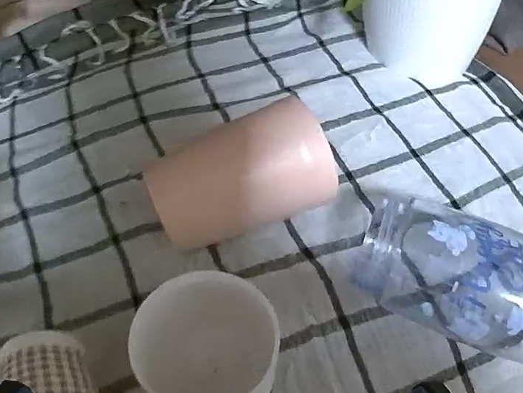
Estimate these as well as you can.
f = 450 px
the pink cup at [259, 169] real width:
6.5 centimetres.
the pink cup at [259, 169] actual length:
10.6 centimetres.
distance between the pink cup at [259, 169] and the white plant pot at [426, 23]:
21.2 centimetres.
